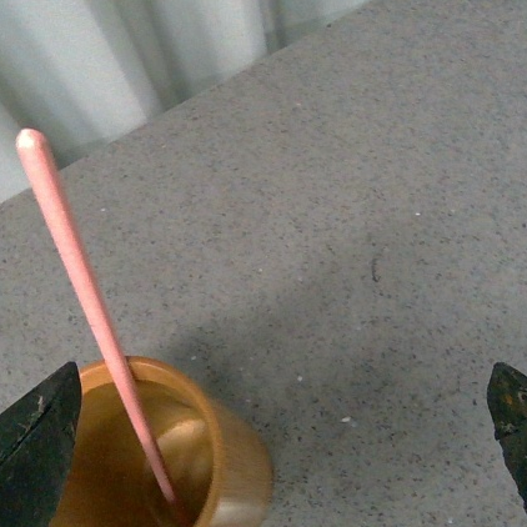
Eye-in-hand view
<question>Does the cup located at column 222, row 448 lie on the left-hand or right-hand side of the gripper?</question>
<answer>left</answer>
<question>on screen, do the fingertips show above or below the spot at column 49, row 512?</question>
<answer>above</answer>
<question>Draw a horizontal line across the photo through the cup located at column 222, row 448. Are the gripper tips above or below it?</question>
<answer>above</answer>
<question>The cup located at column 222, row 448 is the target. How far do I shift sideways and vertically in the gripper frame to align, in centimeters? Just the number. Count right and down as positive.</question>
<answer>-1.2, 7.5</answer>
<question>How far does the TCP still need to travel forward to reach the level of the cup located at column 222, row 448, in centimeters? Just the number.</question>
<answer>4.3</answer>
